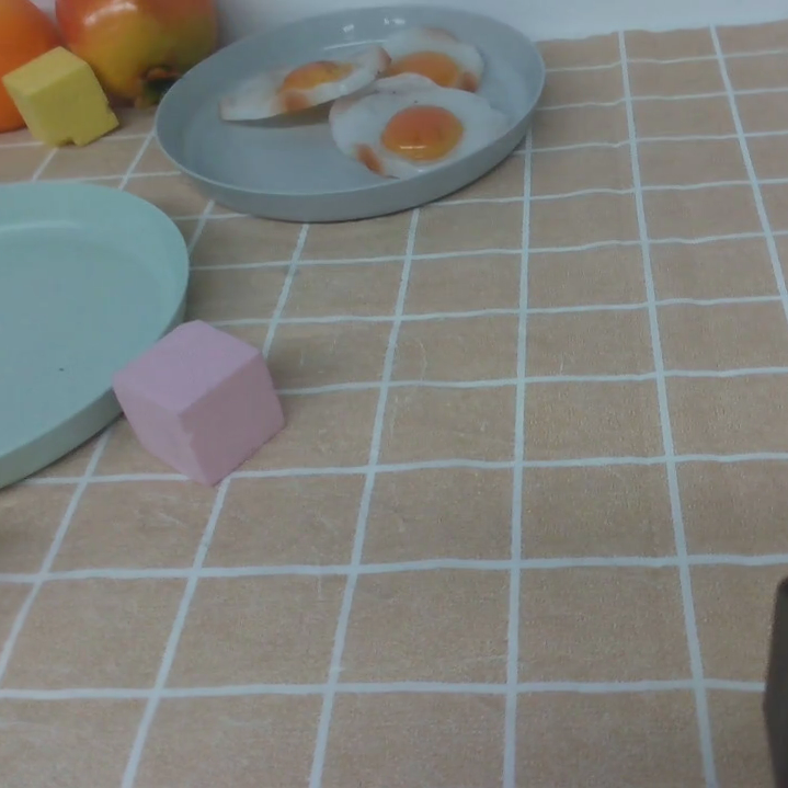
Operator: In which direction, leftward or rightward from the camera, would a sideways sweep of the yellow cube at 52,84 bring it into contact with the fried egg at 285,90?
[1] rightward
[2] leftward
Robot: 1
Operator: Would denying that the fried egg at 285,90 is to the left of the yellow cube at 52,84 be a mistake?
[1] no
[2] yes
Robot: 1
